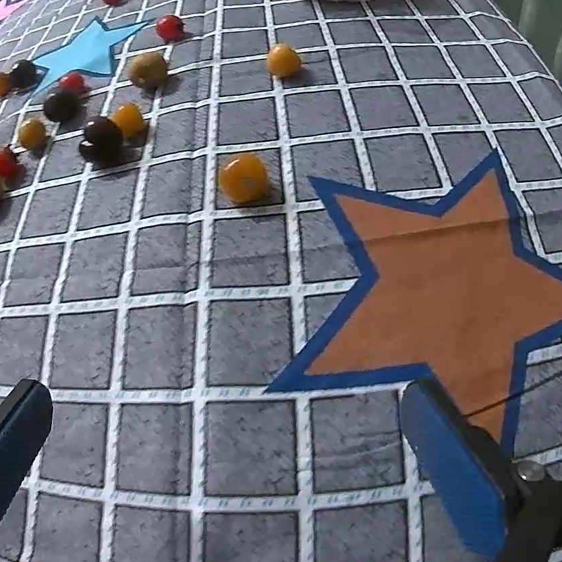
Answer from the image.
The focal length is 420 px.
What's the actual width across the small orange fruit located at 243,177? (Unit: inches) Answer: 0.9 inches
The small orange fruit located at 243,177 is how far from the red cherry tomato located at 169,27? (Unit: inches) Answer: 7.0 inches
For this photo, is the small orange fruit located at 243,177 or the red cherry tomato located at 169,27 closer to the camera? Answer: The small orange fruit
